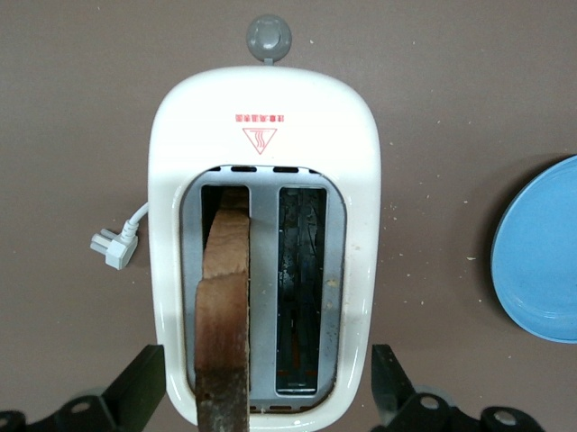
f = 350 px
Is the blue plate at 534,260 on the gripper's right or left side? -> Right
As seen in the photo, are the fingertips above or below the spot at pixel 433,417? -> Above
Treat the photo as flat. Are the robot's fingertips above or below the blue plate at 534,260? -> Below
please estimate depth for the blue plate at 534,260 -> Roughly 35.6 centimetres
